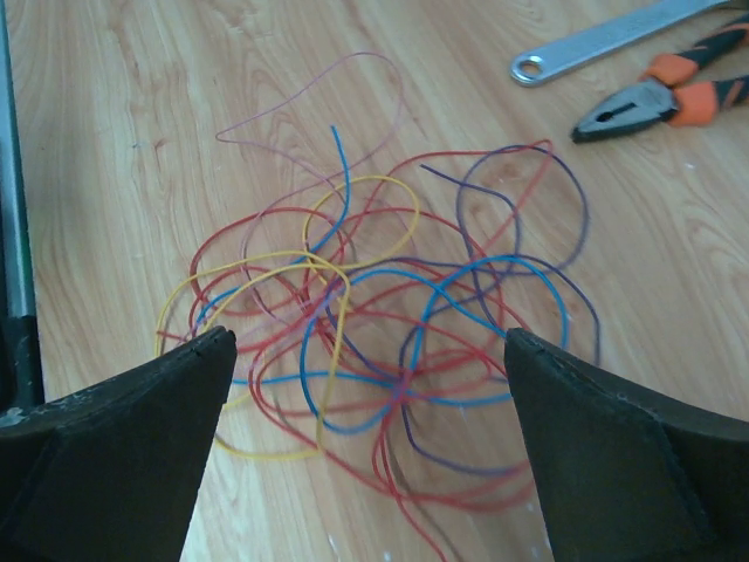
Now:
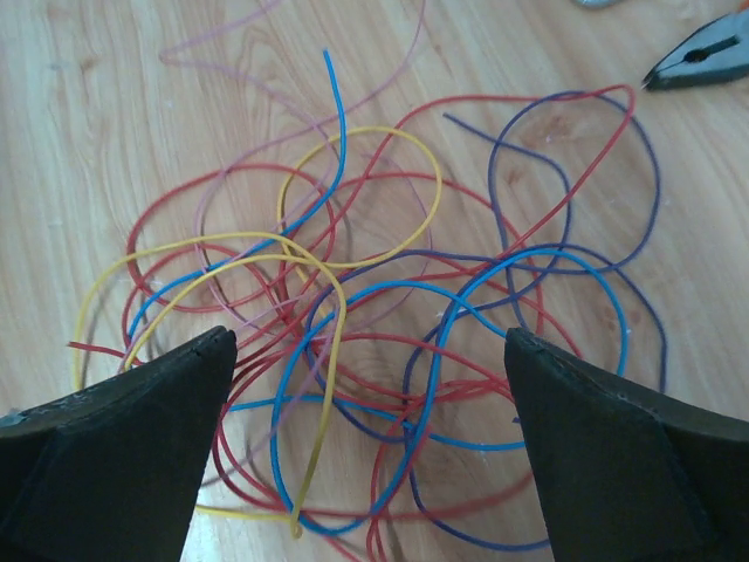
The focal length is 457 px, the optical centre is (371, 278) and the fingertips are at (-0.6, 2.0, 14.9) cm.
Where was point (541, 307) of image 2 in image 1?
[501, 302]
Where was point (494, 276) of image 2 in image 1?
[464, 279]
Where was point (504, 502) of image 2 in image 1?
[478, 442]
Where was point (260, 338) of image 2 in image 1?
[290, 332]
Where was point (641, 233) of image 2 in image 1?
[575, 245]
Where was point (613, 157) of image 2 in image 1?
[552, 192]
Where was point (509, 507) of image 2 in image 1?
[482, 445]
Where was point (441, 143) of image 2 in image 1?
[420, 186]
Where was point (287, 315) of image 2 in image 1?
[309, 313]
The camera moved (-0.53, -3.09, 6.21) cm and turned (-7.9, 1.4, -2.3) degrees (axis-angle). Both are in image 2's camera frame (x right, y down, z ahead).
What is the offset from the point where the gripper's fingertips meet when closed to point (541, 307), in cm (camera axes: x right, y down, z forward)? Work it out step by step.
In image 1: (501, 302)
Lens distortion: small
Without the rotation = (501, 302) rotated by (7.9, -1.4, 2.3) degrees = (489, 244)
Shift in y = 244 - 307 = -63 px
Pixels from centre = 244 - 278 = -34 px
Depth = (focal length × move down - pixels from centre × move ahead) / shift = (457 × (-3.09) - (-34) × 6.21) / (-63) = (-1412.13 - (-211.14)) / (-63) = -1200.99 / (-63) = 19.1 cm
Right of the camera = (x - centre x) × depth / focal length = (541 - 371) × 19.1 / 457 = 7.1 cm
Down from the camera = (y - centre y) × depth / focal length = (307 - 278) × 19.1 / 457 = 1.2 cm
Offset = (right, down, depth) - fingertips = (7.1, 1.2, 19.1) - (-0.6, 2.0, 14.9) = (7.7, -0.8, 4.2) cm
Is that point where the fingertips would close? no
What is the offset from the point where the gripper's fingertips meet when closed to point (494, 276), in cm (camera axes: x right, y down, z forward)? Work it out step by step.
In image 1: (464, 279)
Lens distortion: small
Without the rotation = (464, 279) rotated by (7.9, -1.4, 2.3) degrees = (454, 219)
Shift in y = 219 - 276 = -57 px
Pixels from centre = 219 - 278 = -59 px
Depth = (focal length × move down - pixels from centre × move ahead) / shift = (457 × (-3.09) - (-59) × 6.21) / (-57) = (-1412.13 - (-366.39)) / (-57) = -1045.74 / (-57) = 18.3 cm
Right of the camera = (x - centre x) × depth / focal length = (494 - 371) × 18.3 / 457 = 4.9 cm
Down from the camera = (y - centre y) × depth / focal length = (276 - 278) × 18.3 / 457 = -0.1 cm
Offset = (right, down, depth) - fingertips = (4.9, -0.1, 18.3) - (-0.6, 2.0, 14.9) = (5.5, -2.1, 3.4) cm
Is that point where the fingertips would close? no
